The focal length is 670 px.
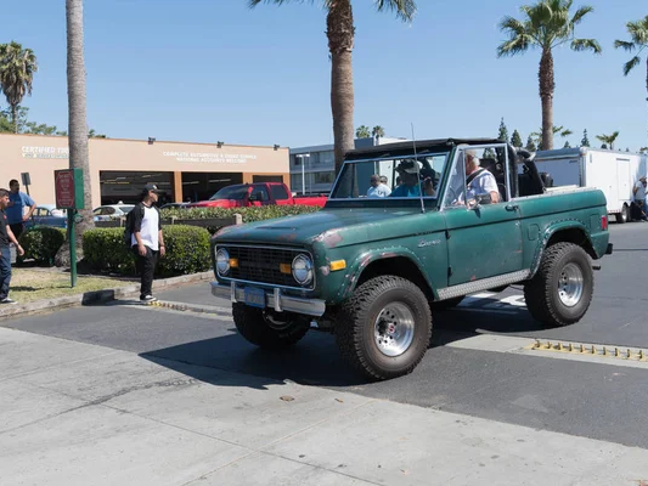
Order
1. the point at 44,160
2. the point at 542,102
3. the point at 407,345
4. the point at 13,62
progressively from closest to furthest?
the point at 407,345
the point at 542,102
the point at 44,160
the point at 13,62

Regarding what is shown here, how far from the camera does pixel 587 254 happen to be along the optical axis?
311 inches

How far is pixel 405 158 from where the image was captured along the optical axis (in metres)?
6.97

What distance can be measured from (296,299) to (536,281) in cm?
302

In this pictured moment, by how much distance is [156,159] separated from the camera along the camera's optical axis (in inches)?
1749

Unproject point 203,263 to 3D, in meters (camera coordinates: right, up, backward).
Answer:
(-2.30, -0.38, -12.71)

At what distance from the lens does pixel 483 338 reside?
23.7ft

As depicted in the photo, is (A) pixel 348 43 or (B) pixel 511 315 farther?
(A) pixel 348 43

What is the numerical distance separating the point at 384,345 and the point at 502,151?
2.76m

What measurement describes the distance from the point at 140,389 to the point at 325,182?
72694mm

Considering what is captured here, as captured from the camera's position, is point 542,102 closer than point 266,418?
No

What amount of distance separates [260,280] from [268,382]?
925mm

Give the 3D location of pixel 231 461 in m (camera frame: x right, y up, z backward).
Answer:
(-0.59, -1.38, -4.23)

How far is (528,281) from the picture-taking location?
7.28 metres

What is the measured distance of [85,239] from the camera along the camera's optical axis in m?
13.9

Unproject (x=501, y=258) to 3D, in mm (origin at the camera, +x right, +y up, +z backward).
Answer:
(1786, -153, -6748)

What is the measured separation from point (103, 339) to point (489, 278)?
466 centimetres

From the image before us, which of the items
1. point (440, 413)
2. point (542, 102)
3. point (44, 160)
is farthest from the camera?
point (44, 160)

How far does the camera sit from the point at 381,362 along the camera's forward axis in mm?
5695

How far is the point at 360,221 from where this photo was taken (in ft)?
19.3

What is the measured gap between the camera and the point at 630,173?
2634 centimetres

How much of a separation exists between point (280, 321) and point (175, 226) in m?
6.46
